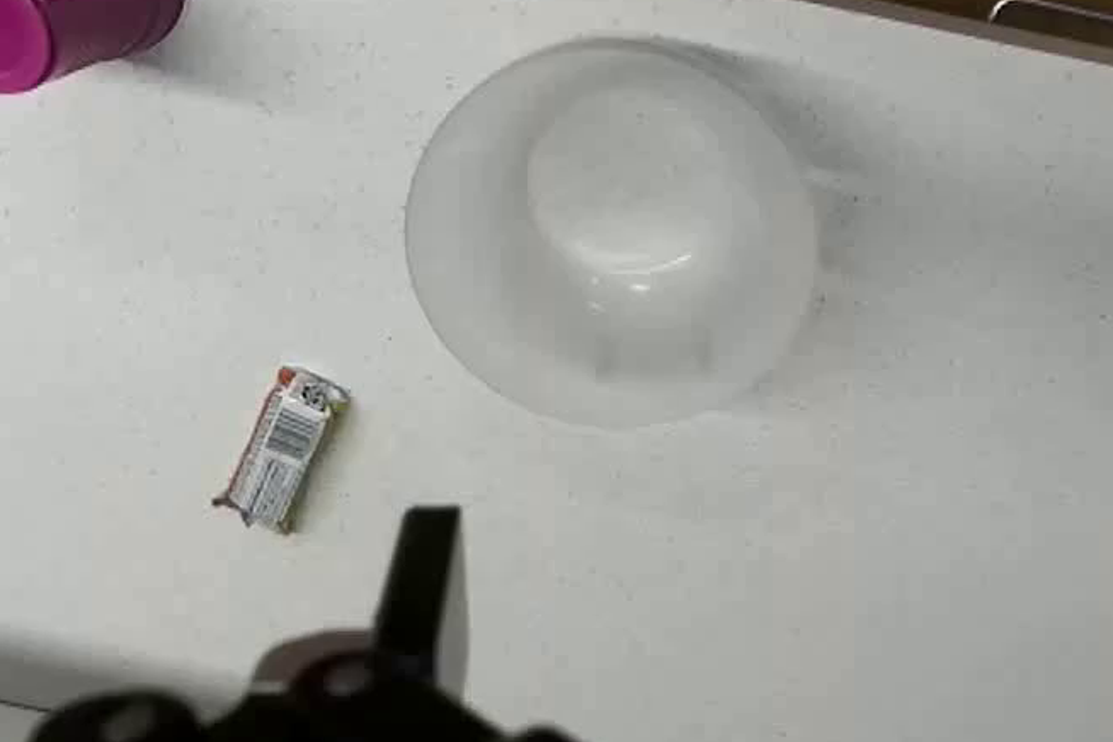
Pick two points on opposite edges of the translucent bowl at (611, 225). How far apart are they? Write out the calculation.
Actual size ~ 19.5 cm
Edges: (407, 233), (817, 233)
Size in the image = 817 - 407 = 410 px
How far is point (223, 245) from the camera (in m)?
0.717
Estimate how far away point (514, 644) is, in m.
0.857
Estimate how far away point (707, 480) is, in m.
0.767
